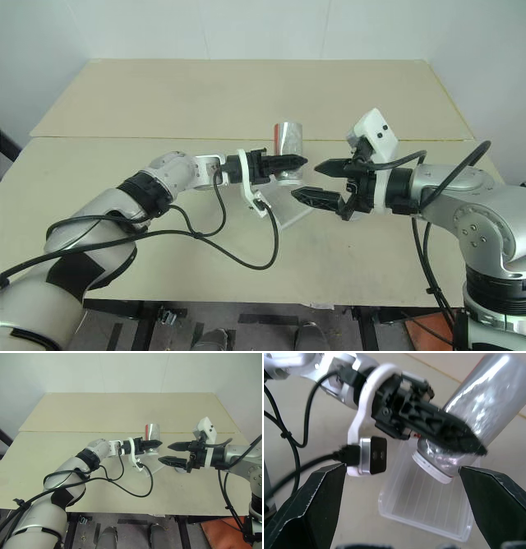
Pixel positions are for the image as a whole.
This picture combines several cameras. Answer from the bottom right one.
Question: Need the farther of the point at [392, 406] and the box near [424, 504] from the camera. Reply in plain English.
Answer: The box near [424, 504], it's more distant.

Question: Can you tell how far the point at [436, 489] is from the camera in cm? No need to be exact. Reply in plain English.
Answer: Looks like 26 cm.

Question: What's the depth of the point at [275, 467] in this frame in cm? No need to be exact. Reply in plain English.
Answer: About 31 cm.

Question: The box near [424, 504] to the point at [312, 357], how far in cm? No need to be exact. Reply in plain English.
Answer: About 22 cm apart.

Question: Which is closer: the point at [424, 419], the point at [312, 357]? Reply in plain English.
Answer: Closer: the point at [424, 419]

